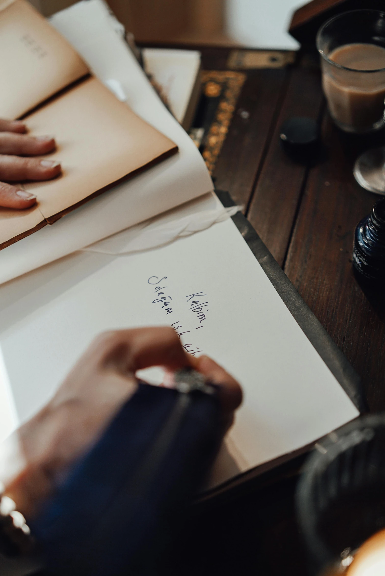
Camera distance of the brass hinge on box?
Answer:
57.5 centimetres
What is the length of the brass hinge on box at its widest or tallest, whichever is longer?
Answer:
6.2 centimetres
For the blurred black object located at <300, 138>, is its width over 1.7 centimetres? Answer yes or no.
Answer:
yes
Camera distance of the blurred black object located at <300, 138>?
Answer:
49.0 centimetres
